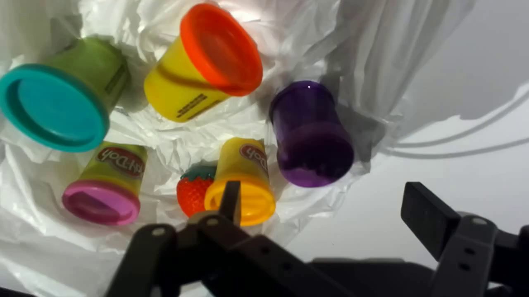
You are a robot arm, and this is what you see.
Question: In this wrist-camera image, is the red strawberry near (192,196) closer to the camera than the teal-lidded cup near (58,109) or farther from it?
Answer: farther

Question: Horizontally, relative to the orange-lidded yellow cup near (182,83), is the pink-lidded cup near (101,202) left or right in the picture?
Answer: left

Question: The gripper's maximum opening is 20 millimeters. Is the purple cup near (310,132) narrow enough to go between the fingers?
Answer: nope

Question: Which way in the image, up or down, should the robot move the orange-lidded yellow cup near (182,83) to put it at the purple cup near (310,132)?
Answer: down

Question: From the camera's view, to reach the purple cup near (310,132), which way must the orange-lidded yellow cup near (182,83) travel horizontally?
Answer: right

